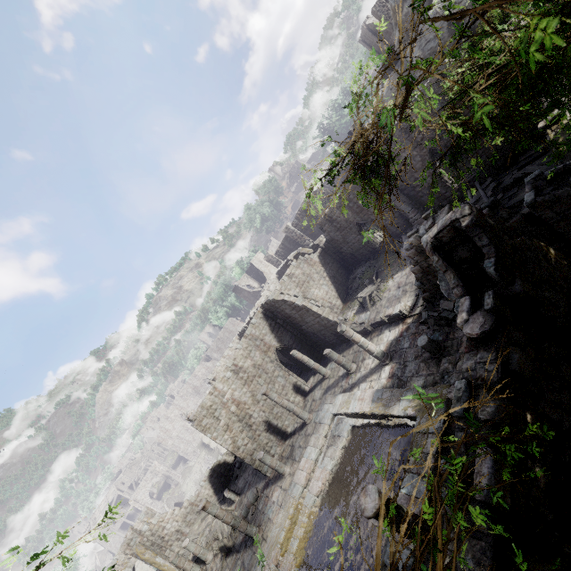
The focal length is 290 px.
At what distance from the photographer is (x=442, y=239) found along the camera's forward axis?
621 cm

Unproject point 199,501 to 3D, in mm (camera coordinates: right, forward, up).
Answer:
(-7855, 26047, -19739)

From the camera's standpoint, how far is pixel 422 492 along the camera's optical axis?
29.7 ft

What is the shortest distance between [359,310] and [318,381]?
6.75 metres

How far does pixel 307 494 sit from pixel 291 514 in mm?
1211

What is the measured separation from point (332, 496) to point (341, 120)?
204 ft

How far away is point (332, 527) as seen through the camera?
12.5 metres

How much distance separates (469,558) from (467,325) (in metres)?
3.39

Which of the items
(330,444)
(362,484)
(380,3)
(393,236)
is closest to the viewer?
(362,484)

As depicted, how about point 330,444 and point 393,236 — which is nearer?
point 330,444

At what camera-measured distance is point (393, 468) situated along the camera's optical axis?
11453mm

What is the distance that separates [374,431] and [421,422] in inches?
142

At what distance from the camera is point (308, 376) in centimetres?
2541

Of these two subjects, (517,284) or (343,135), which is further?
(343,135)

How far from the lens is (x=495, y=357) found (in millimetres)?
4711

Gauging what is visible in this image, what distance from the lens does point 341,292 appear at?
28.8 meters

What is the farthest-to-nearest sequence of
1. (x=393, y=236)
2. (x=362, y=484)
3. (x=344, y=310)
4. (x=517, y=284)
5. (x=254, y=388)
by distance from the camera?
1. (x=344, y=310)
2. (x=393, y=236)
3. (x=254, y=388)
4. (x=362, y=484)
5. (x=517, y=284)

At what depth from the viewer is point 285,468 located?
1816 cm

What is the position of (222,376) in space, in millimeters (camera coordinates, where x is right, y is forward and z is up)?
(-4788, 21734, -6894)

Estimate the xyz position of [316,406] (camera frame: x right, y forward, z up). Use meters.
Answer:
(2.21, 20.45, -8.66)

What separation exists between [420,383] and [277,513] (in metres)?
11.5

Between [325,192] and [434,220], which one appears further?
[325,192]

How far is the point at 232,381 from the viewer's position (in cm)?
2183
